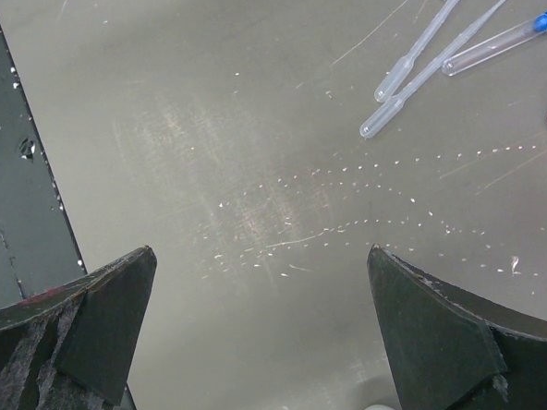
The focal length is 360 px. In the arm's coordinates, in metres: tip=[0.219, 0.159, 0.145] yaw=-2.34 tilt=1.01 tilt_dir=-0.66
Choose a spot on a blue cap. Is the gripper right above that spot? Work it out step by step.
Blue cap: pixel (543, 25)
Going straight down, the gripper lands at: (291, 255)
Offset right in the picture ≈ 0.184 m
Offset up in the picture ≈ 0.165 m
Picture right, in the arm's axes = (cos(yaw), sin(yaw)) = (cos(-2.34), sin(-2.34)) = (-0.696, -0.718)
Picture up, in the arm's axes = (-sin(yaw), cos(yaw)) = (0.718, -0.696)
Move = offset right × picture right + offset up × picture up = 0.184 × (-0.696, -0.718) + 0.165 × (0.718, -0.696) = (-0.010, -0.247) m
New position = tip + move = (0.219, 0.159) + (-0.010, -0.247) = (0.209, -0.088) m
Distance to move = √((-0.010)² + (-0.247)²) = 0.247 m
Lined up (within 0.02 m)? 0.247 ≥ 0.02, so no
